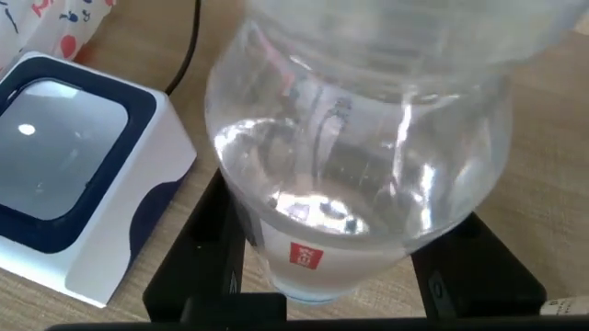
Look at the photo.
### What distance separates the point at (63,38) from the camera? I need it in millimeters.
238 mm

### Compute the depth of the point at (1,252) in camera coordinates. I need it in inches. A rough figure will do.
5 in

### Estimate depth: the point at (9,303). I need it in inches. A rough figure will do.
7 in

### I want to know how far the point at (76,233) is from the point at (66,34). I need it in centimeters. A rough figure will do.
19 cm

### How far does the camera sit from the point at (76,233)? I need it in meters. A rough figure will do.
0.14 m

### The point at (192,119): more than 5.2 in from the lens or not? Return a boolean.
true

